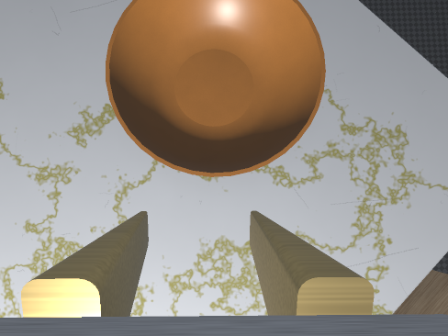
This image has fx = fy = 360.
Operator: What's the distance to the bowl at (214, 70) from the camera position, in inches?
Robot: I'd estimate 12.5 in.
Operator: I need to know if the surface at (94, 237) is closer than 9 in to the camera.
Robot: no
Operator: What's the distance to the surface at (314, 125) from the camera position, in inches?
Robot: Roughly 12.6 in from the viewpoint.
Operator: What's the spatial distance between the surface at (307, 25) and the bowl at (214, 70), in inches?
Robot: The distance is about 3.3 in.
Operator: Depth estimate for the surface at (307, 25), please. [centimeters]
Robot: 28.1 cm from the camera.
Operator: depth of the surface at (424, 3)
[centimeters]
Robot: I'd say 103.7 cm.
